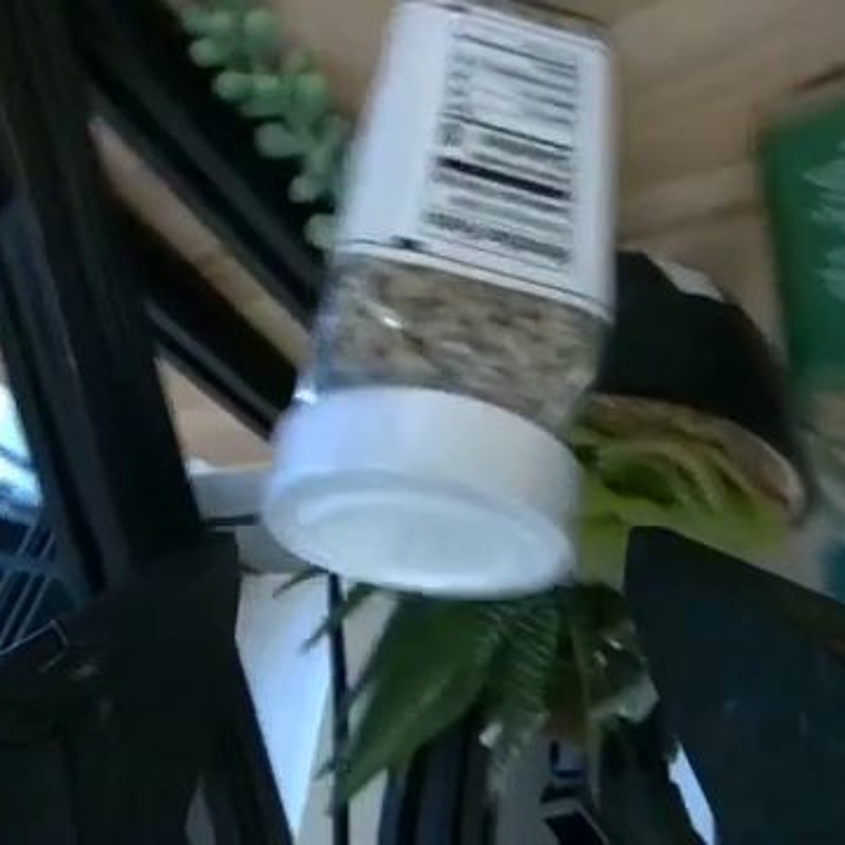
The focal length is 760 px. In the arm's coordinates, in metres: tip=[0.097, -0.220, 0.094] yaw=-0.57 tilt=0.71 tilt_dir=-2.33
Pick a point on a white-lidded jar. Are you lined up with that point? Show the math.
White-lidded jar: pixel (447, 353)
Where the gripper would land if lowered straight down: (425, 542)
Gap right in the picture ≈ -0.001 m
Gap up in the picture ≈ 0.020 m
Picture right, in the arm's axes = (cos(yaw), sin(yaw)) = (cos(-0.57), sin(-0.57)) = (0.842, -0.540)
Picture up, in the arm's axes = (-sin(yaw), cos(yaw)) = (0.540, 0.842)
Move = gap right × picture right + gap up × picture up = -0.001 × (0.842, -0.540) + 0.020 × (0.540, 0.842) = (0.010, 0.017) m
Goal = tip + move = (0.097, -0.220) + (0.010, 0.017) = (0.107, -0.203) m
Length of the move = √(0.010² + 0.017²) = 0.01972 m
Lined up (within 0.02 m)? 0.01972 < 0.02, so yes
